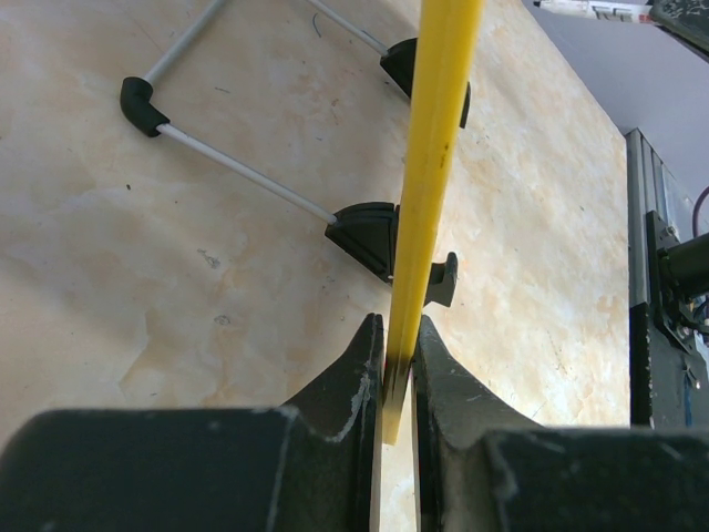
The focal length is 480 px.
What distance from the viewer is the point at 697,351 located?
18.78 inches

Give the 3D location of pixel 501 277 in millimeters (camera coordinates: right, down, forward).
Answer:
(101, 8, 322)

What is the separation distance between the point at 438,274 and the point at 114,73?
0.545 feet

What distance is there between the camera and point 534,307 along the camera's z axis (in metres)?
0.33

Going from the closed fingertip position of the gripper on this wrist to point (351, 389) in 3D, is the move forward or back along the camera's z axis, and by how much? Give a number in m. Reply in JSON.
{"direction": "back", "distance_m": 0.057}

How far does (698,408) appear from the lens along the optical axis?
42.1 centimetres

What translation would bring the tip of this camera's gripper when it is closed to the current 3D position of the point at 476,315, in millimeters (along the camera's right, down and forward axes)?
(62, 11, 139)

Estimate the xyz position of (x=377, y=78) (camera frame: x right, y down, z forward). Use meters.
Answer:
(0.016, -0.128, 0.325)

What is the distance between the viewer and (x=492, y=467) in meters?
0.04

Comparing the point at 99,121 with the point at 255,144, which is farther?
the point at 255,144

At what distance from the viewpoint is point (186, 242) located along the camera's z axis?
19.6cm

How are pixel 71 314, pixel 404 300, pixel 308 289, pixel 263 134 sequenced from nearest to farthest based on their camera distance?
1. pixel 404 300
2. pixel 71 314
3. pixel 308 289
4. pixel 263 134

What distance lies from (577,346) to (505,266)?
0.290ft

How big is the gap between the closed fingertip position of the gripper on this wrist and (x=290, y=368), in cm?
6.9

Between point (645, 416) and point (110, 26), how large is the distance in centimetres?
43.8

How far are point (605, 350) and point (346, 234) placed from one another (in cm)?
26.8

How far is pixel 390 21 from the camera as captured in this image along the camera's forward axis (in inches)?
14.35

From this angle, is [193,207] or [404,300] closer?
[404,300]

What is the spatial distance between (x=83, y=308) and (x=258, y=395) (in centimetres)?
6.8

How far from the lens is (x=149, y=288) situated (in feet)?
0.59

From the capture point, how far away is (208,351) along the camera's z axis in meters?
0.18

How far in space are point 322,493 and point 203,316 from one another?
148 millimetres

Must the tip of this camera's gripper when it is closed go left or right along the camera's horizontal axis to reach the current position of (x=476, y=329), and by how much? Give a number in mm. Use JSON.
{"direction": "right", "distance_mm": 60}

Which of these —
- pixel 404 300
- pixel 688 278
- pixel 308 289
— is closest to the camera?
pixel 404 300

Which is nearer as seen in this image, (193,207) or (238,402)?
(238,402)

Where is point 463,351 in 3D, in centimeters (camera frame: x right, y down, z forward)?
(6.3, 4.9, 26.9)

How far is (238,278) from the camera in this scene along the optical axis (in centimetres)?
20.4
